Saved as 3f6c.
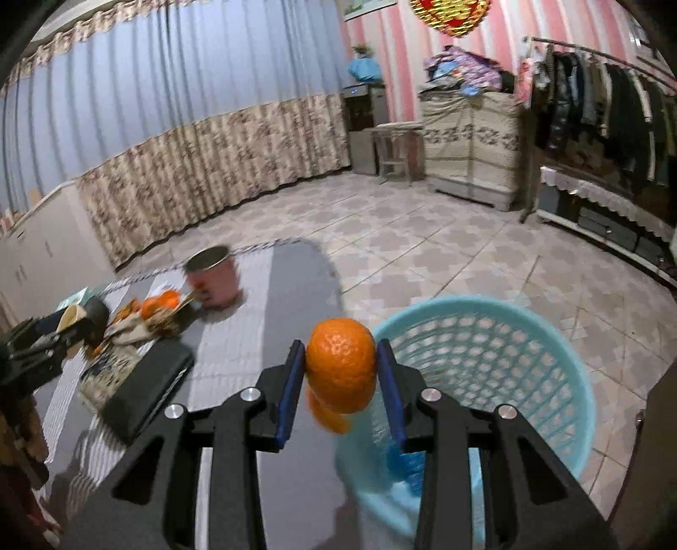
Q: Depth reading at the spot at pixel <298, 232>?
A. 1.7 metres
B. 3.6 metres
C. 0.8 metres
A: A
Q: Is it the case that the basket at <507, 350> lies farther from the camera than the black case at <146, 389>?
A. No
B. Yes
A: B
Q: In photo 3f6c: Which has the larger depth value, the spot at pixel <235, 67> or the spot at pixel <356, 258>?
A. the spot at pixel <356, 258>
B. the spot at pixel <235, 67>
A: B
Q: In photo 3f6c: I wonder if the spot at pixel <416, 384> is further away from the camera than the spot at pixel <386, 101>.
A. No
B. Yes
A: A
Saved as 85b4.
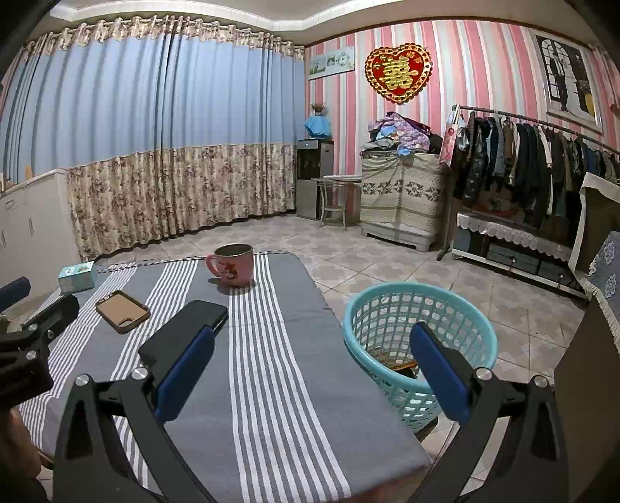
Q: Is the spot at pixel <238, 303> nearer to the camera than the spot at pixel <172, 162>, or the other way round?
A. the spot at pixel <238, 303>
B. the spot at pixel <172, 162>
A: A
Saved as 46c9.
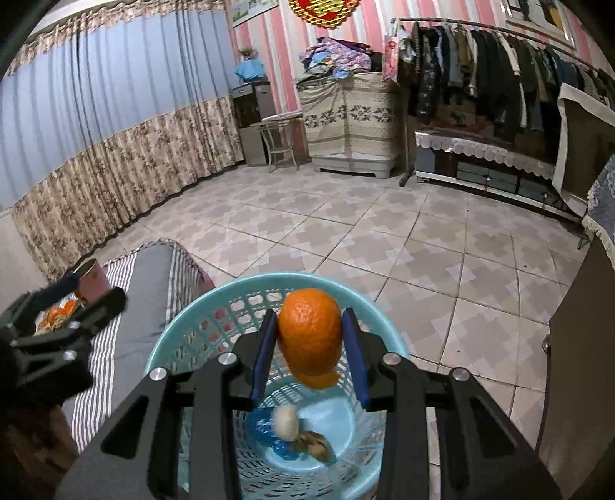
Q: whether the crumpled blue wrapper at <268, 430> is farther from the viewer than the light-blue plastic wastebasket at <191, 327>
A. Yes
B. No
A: A
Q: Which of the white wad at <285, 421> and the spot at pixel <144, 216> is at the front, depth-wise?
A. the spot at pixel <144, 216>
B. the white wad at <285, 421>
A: B
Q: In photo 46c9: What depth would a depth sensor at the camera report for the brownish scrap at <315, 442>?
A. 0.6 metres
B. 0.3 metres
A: B
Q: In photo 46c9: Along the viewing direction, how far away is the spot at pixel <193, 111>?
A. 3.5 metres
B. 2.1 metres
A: B
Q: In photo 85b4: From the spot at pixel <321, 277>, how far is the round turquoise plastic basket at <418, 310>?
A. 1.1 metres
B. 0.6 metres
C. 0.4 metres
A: A
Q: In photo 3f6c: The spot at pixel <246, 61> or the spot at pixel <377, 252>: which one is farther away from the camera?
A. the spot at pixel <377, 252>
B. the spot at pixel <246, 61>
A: B
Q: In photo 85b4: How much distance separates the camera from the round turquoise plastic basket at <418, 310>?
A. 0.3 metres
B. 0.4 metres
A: B
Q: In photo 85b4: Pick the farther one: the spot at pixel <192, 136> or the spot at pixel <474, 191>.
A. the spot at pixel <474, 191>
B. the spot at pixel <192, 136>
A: B
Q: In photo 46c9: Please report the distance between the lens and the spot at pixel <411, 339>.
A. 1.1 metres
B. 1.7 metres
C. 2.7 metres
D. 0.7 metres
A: D
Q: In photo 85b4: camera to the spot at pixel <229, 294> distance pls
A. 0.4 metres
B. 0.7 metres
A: A
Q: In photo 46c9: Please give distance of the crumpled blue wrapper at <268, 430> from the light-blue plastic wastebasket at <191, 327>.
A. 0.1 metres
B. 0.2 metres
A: B
